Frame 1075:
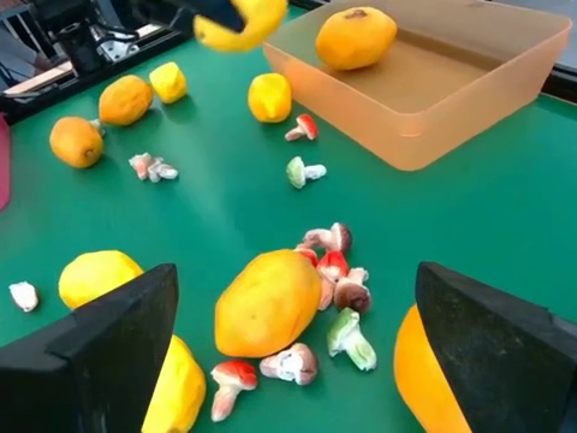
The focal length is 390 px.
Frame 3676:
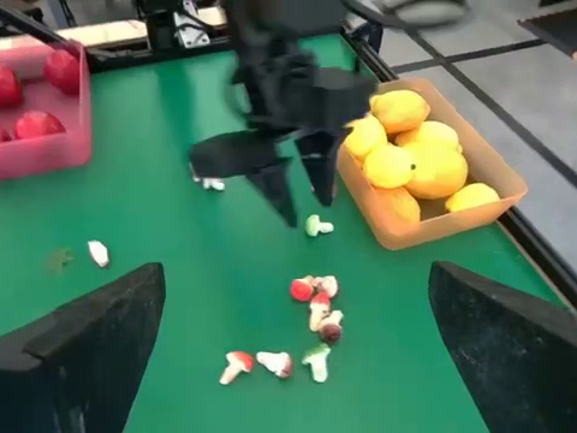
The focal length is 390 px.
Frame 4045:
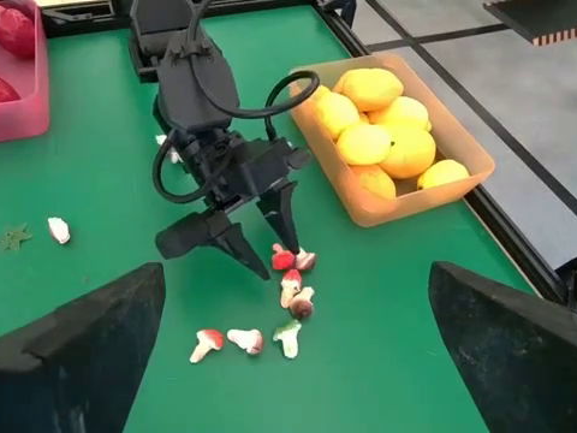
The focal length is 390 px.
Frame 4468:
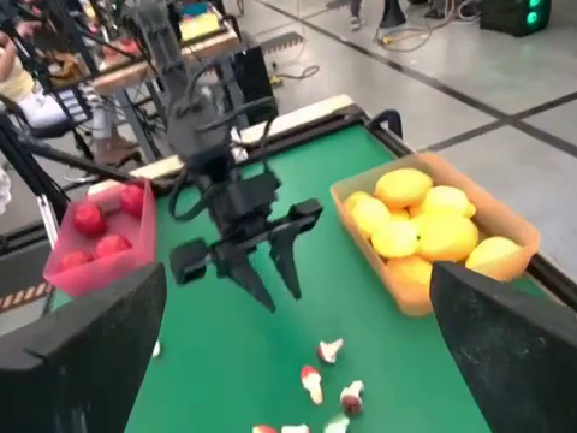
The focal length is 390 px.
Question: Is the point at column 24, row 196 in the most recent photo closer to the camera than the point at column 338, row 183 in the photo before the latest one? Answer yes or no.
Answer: No.

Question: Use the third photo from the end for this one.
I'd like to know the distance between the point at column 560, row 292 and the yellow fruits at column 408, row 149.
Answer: 24.5 cm.

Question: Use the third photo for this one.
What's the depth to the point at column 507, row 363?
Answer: 8.0 cm.

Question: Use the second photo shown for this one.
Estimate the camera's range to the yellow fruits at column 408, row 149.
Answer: 52.4 cm.

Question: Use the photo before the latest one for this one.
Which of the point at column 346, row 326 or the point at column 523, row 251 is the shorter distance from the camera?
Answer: The point at column 346, row 326.

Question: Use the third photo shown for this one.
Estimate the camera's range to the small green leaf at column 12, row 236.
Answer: 44.0 cm.

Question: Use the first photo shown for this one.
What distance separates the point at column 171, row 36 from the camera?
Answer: 68.7 cm.

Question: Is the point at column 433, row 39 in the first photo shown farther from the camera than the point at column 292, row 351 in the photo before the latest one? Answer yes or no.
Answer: Yes.

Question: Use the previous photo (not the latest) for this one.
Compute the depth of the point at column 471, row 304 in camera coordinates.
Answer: 9.0 cm.

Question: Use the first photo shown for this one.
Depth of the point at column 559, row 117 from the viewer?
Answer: 36.9 cm.

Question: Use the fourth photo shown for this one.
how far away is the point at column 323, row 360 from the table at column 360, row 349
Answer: 4.7 cm.

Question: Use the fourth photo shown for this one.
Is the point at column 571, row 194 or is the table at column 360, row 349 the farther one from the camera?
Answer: The point at column 571, row 194.

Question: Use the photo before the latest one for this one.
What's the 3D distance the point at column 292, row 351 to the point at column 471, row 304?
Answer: 33.1 cm.

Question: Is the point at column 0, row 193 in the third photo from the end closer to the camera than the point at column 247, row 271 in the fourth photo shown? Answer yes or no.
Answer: No.

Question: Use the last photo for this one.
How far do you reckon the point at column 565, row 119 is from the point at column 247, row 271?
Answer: 252.3 cm.

